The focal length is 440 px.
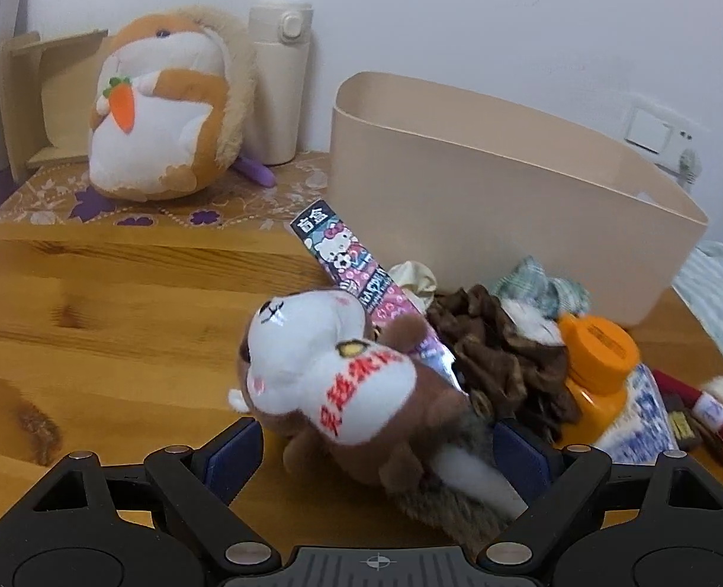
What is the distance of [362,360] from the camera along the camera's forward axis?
0.17 metres

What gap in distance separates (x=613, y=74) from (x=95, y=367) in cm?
62.3

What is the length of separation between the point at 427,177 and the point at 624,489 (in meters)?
0.20

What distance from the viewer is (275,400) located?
0.580ft

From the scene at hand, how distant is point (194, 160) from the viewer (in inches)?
12.50

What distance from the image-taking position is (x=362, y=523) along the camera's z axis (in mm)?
178

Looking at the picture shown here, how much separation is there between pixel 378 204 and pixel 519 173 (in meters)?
0.09

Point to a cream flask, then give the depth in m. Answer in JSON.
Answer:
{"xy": [280, 80], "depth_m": 0.400}

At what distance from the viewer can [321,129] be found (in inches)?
19.66

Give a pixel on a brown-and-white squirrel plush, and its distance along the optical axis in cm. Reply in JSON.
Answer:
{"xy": [345, 382], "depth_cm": 16.3}

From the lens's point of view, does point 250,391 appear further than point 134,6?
No

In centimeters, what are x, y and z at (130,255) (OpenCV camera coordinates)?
(-17.5, -3.1, 30.4)

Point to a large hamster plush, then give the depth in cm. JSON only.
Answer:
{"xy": [161, 116], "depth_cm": 29.9}

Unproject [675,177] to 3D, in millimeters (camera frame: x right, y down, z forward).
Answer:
(483, -189, 543)

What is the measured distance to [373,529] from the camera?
0.579 ft

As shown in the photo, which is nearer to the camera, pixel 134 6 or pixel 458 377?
pixel 458 377

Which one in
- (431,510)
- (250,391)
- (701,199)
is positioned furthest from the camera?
(701,199)

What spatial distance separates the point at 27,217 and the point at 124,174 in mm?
126

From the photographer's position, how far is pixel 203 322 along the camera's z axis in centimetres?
26.3

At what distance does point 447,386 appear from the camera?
0.536 ft

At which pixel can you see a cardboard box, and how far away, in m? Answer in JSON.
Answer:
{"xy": [43, 92], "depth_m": 0.388}

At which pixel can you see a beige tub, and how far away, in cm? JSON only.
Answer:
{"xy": [499, 193], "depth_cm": 24.5}

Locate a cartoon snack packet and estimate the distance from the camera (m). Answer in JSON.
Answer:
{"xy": [357, 276], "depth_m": 0.228}
